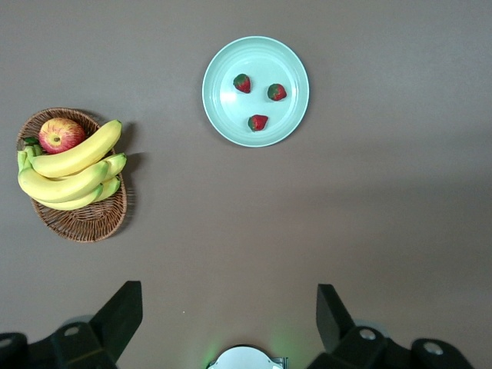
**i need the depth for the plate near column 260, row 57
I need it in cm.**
Approx. 55.6 cm

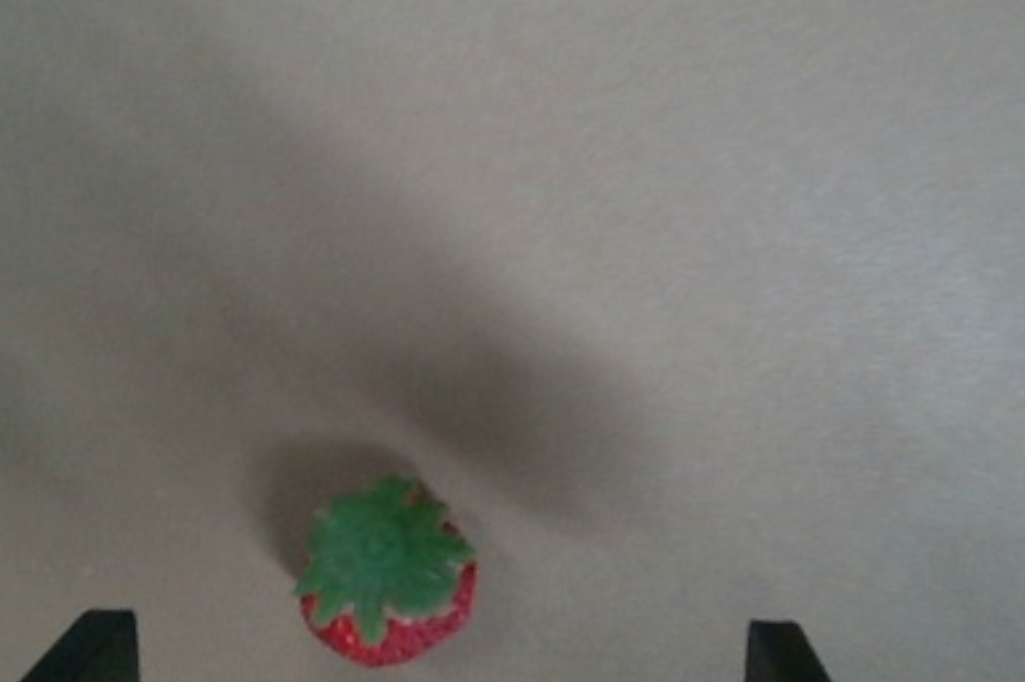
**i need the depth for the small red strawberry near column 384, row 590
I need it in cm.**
Approx. 18.1 cm

